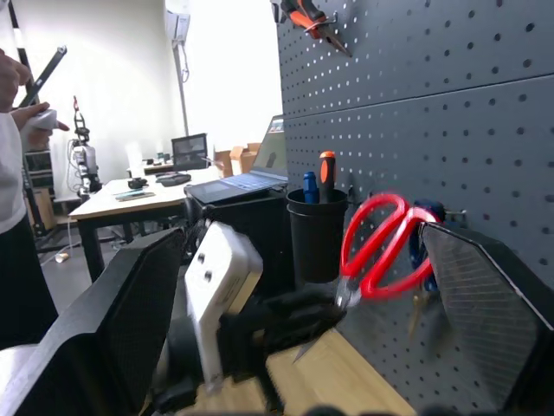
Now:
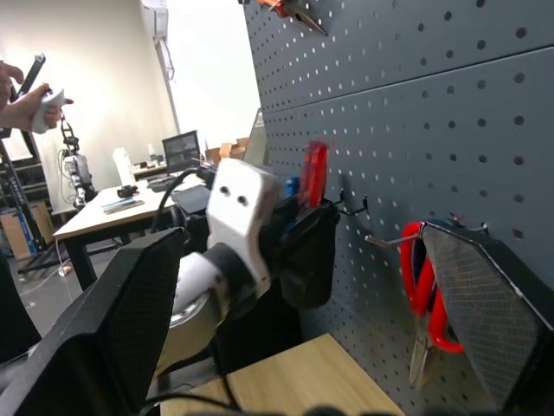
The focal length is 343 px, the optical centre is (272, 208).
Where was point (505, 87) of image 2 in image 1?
[484, 108]
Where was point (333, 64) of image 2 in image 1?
[354, 80]
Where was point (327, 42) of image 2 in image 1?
[351, 62]
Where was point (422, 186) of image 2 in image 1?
[419, 182]
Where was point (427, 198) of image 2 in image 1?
[422, 192]
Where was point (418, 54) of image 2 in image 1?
[424, 78]
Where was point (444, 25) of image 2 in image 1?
[444, 59]
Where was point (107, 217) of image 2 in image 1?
[120, 203]
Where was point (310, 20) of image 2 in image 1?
[338, 43]
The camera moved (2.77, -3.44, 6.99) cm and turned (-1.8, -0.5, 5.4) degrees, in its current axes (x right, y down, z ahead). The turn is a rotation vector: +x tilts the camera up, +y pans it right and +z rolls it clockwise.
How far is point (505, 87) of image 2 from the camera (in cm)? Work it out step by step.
Match in image 1: (484, 108)
Lens distortion: small
Corrected for the turn = (484, 108) rotated by (1.8, 0.5, -5.4) degrees = (479, 76)
Parallax in x = 479 − 505 = -26 px
Pixels from centre = 479 − 272 = 207 px
Depth = (focal length × move right − pixels from centre × move ahead) / parallax = (343 × 2.77 − 207 × 6.99) / (-26) = (950.11 − 1446.93) / (-26) = -496.82 / (-26) = 19.1 cm
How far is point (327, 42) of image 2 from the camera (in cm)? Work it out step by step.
Match in image 1: (351, 62)
Lens distortion: small
Corrected for the turn = (351, 62) rotated by (1.8, 0.5, -5.4) degrees = (340, 42)
Parallax in x = 340 − 327 = 13 px
Pixels from centre = 340 − 272 = 68 px
Depth = (focal length × move right − pixels from centre × move ahead) / parallax = (343 × 2.77 − 68 × 6.99) / 13 = (950.11 − 475.32) / 13 = 474.79 / 13 = 36.5 cm
